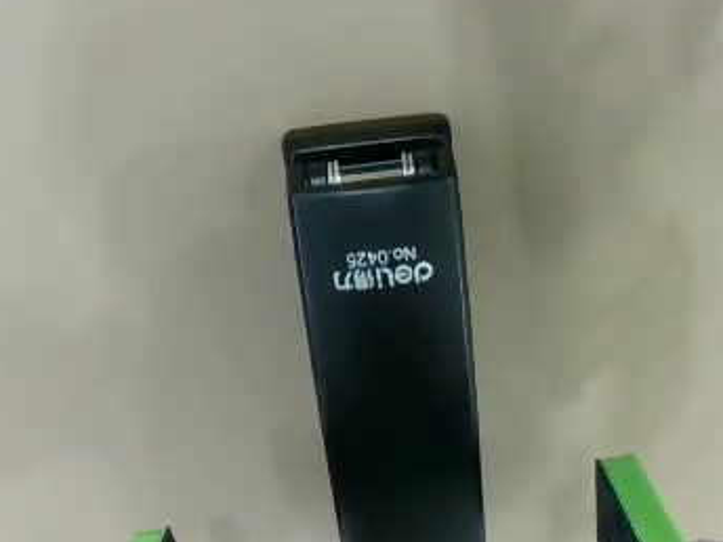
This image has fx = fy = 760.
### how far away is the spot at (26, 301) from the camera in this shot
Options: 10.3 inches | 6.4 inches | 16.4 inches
6.4 inches

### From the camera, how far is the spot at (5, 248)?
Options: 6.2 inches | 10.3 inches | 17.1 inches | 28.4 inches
6.2 inches

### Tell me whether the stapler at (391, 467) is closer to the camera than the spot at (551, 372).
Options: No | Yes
Yes

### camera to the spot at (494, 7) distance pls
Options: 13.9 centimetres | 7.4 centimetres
13.9 centimetres

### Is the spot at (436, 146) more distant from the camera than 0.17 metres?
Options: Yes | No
No

